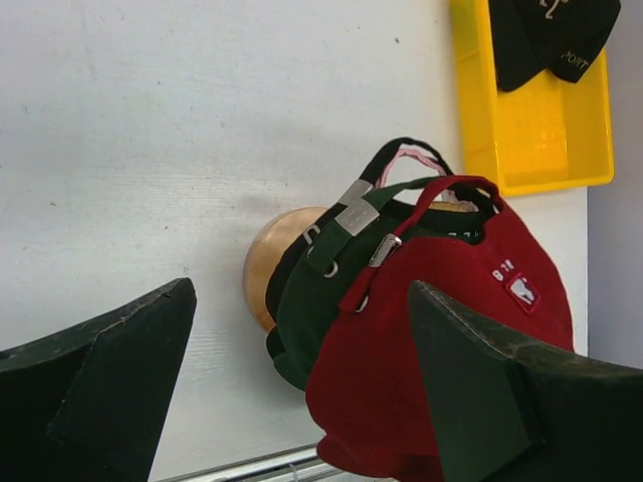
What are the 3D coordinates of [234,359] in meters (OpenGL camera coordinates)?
(-0.082, -0.119, -0.408)

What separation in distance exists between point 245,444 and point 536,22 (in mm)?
635

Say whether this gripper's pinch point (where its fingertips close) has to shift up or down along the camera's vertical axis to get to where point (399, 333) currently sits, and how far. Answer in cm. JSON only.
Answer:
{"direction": "down", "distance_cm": 2.8}

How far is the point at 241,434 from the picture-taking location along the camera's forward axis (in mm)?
412

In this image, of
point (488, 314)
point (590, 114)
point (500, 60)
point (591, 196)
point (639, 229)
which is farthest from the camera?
point (591, 196)

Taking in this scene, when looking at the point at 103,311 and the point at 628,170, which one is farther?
the point at 628,170

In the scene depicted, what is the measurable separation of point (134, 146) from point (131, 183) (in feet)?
0.114

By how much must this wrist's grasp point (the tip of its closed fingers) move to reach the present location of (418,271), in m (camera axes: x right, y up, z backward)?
(0.059, 0.003, -0.052)

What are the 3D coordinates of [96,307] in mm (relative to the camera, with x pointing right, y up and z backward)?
(-196, -57, -354)

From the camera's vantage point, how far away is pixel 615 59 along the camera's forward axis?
0.667m

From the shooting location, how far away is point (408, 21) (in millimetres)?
495

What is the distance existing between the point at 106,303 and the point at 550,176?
634 mm

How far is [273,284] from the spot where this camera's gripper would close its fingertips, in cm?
12.9

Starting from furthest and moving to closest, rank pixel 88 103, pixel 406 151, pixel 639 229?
1. pixel 639 229
2. pixel 88 103
3. pixel 406 151

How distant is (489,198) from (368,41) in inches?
12.49

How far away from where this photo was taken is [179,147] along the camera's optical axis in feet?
1.254

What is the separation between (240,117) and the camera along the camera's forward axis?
40.7 cm

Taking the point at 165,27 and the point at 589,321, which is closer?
the point at 165,27

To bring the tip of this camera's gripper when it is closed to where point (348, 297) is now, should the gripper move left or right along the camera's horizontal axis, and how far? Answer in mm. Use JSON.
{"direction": "right", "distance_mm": 24}

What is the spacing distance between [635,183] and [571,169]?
11.9cm

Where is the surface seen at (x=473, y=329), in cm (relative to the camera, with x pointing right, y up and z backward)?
(3.8, -2.0, -9.3)

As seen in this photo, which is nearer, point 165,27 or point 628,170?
point 165,27

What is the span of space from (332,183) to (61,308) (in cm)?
29.5

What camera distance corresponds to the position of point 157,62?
1.222ft

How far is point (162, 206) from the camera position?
37.6 cm

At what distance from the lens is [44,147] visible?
0.336 m

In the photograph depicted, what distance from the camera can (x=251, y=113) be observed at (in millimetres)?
412
